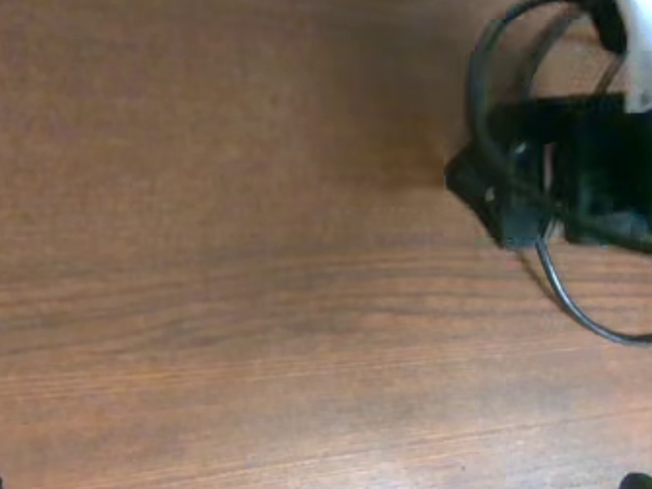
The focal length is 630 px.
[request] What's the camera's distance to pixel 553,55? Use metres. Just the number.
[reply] 0.409
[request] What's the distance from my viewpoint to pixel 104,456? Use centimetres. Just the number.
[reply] 28.0
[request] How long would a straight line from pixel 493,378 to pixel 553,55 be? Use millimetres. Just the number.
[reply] 208
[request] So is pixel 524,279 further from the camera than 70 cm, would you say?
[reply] no
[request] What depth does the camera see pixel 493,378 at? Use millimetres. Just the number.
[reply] 370
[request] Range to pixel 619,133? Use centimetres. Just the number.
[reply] 27.2
